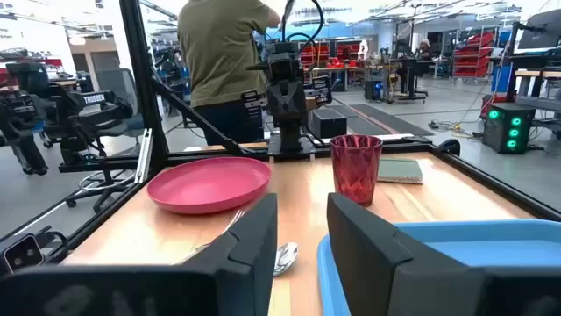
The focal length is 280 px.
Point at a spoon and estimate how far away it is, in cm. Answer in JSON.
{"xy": [287, 251], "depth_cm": 36.5}
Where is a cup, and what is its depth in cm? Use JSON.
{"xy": [349, 170], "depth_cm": 48.5}
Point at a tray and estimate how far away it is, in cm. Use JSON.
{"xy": [514, 242], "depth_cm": 36.1}
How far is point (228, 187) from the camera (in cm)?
60.5
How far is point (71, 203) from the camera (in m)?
2.428
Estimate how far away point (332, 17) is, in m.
5.283
